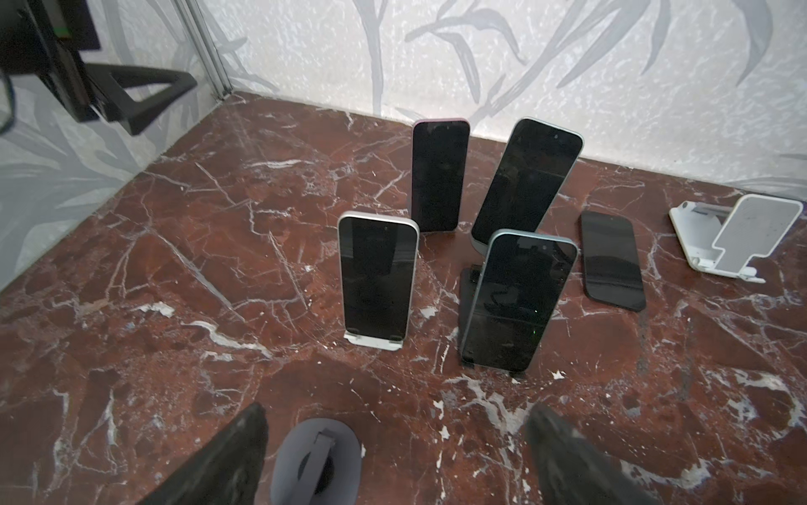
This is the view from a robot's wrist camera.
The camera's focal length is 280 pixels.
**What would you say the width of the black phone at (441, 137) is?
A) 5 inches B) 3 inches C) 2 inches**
B)

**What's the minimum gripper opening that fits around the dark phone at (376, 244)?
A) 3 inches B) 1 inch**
A)

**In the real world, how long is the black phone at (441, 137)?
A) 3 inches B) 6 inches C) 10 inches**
B)

